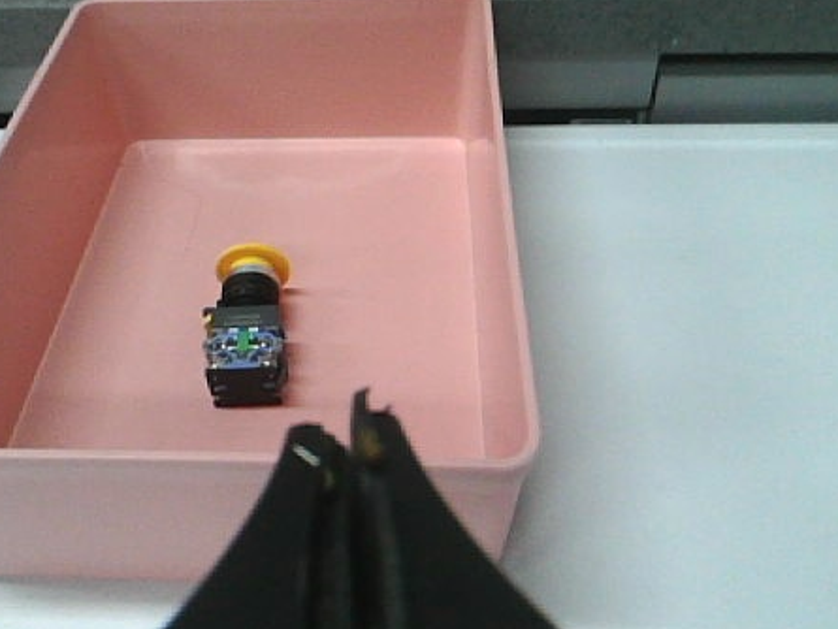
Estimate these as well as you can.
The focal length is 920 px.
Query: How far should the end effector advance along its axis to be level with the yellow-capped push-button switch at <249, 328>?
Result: Approx. 29.5 centimetres
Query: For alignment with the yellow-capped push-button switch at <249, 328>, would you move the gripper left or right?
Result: Left
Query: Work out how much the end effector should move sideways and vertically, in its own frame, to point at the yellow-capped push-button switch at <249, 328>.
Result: 4.3 centimetres to the left; 12.2 centimetres down
